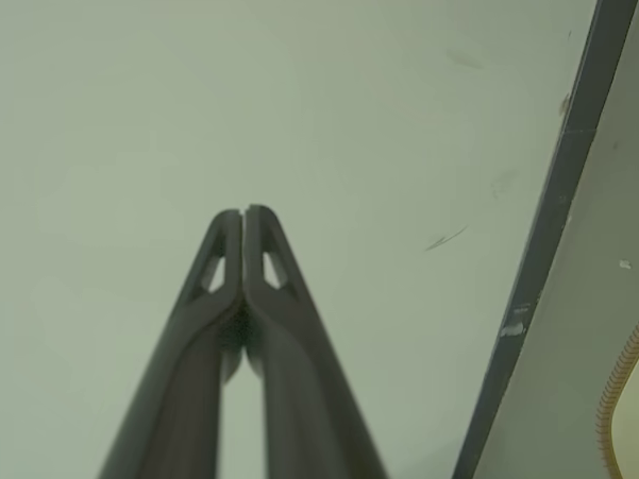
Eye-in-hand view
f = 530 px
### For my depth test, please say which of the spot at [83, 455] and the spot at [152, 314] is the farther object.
the spot at [83, 455]

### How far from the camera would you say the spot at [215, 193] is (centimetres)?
60.1 cm

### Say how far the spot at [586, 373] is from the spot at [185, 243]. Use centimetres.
56.3 cm

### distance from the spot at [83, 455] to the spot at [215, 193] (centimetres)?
55.1 cm

